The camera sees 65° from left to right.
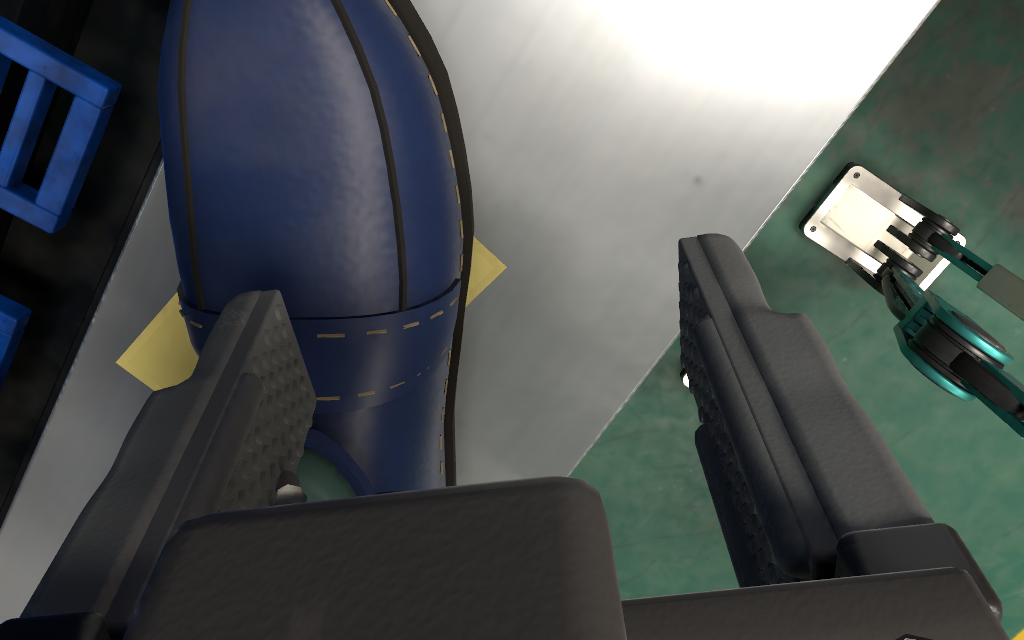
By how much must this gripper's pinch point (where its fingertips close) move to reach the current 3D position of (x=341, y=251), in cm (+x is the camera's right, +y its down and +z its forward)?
(-4.1, -1.9, 5.8)

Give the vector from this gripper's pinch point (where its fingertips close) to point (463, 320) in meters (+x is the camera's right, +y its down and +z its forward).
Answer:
(-0.011, -0.001, 0.112)

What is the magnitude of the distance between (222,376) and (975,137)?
117.9cm

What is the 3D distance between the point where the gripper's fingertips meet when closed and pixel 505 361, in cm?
13.4

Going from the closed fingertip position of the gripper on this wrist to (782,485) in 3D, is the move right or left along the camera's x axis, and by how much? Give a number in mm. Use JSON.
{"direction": "right", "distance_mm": 37}

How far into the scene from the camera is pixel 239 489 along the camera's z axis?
12.4cm

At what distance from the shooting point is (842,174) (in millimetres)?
1073

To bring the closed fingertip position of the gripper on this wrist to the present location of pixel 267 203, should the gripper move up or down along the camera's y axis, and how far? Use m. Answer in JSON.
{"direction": "up", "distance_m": 0.032}

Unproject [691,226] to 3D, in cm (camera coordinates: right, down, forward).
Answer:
(6.1, -3.2, 27.0)

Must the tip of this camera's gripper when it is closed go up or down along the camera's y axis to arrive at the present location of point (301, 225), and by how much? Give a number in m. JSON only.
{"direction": "up", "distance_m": 0.026}

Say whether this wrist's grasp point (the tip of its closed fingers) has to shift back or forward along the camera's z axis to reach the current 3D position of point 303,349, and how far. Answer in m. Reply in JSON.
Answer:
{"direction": "forward", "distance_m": 0.057}

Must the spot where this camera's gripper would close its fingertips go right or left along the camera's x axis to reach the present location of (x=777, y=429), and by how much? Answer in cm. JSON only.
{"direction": "right", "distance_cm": 3.9}

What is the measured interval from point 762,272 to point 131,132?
875 mm

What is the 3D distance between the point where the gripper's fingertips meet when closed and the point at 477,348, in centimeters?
13.2

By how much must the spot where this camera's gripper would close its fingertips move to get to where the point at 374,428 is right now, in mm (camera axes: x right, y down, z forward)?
(-33, 30, 65)

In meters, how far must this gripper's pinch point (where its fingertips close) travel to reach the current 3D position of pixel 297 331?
0.078

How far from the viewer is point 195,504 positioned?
0.348ft

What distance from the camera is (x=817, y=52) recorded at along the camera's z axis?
9.70 inches

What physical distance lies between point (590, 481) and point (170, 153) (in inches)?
45.15

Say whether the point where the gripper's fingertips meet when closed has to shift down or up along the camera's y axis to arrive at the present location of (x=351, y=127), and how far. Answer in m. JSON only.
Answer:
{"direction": "up", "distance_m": 0.052}
